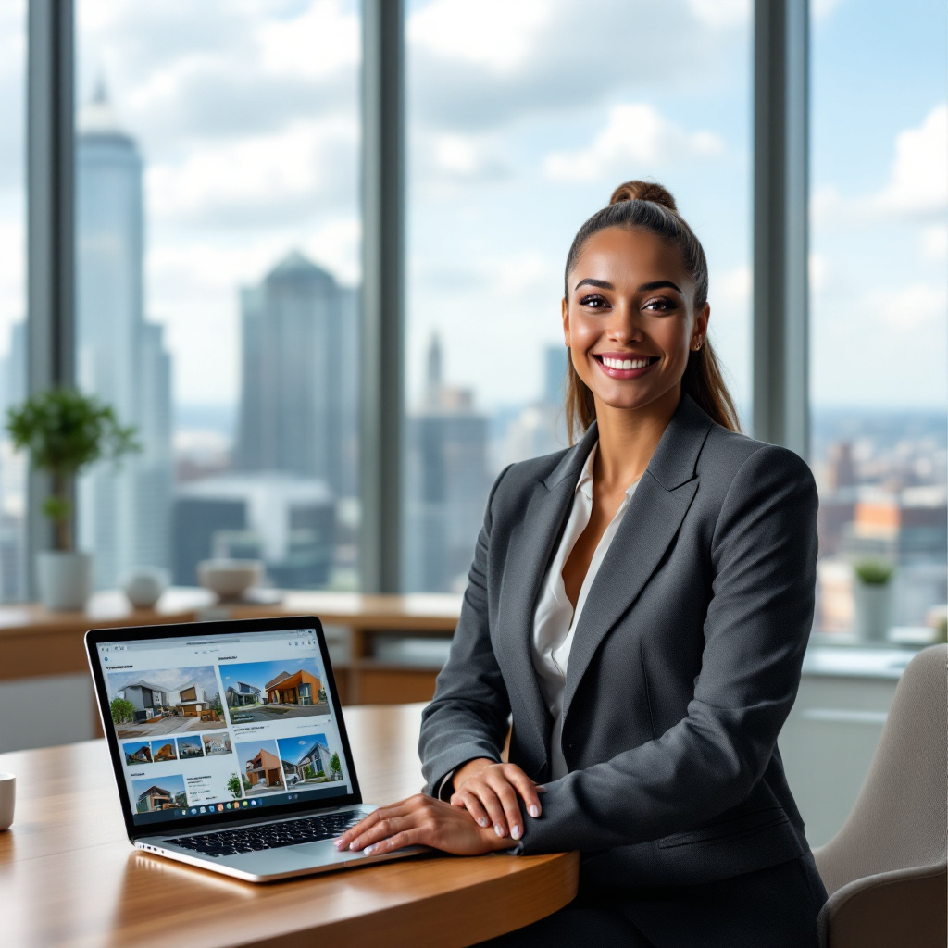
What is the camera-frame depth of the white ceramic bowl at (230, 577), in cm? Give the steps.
Edges: (197, 579), (262, 579)
Physical size across the line of sight ≈ 21.9 cm
Size in the image = 262 − 197 = 65 px
Focal length ≈ 1180 px
Distance = focal length × physical size ÷ size in the image = 1180 × 21.9 ÷ 65 = 397.6 cm
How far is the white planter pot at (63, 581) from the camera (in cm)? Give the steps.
Edges: (63, 551), (63, 611)
Physical size across the line of sight ≈ 19.4 cm
Size in the image = 611 − 551 = 60 px
Distance = focal length × physical size ÷ size in the image = 1180 × 19.4 ÷ 60 = 381.5 cm
